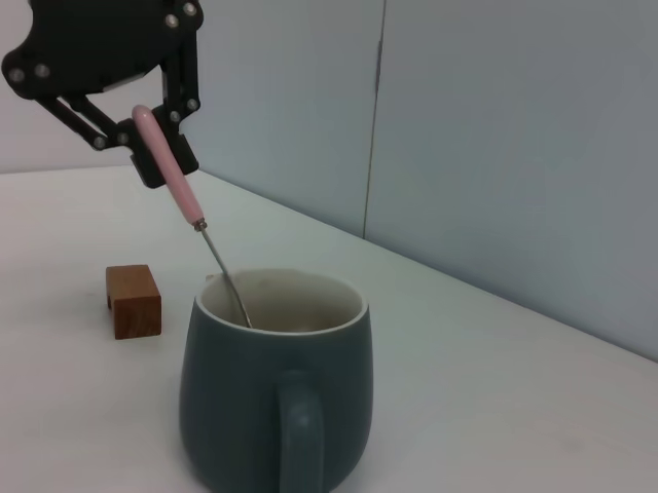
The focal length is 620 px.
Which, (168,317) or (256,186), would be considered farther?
(256,186)

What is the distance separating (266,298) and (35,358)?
0.164m

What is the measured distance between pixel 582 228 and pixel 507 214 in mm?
67

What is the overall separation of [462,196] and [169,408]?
0.329 meters

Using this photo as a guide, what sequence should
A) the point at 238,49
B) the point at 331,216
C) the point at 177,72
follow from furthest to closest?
the point at 238,49
the point at 331,216
the point at 177,72

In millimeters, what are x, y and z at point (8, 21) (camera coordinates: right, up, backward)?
(-387, 269, -742)

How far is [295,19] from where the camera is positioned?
27.09 inches

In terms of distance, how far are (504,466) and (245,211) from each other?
1.567 feet

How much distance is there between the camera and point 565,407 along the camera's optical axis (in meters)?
0.381

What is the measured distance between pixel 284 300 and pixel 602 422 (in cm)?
20.4

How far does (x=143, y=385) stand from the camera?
1.189 ft

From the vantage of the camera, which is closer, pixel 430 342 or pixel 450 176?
pixel 430 342

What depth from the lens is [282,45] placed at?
2.346ft

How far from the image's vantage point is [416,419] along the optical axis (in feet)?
1.162

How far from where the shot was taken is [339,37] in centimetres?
64.3

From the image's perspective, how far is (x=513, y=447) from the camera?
338 mm

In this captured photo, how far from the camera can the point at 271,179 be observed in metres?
0.777

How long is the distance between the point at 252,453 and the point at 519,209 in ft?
1.137

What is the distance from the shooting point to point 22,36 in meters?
0.755

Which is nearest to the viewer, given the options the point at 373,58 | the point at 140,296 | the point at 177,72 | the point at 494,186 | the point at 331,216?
the point at 177,72

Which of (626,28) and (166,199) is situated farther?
(166,199)

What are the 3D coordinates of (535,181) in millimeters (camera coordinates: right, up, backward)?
(161, 54, -504)

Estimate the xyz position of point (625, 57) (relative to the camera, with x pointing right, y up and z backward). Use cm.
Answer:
(20.0, 13.2, -43.5)
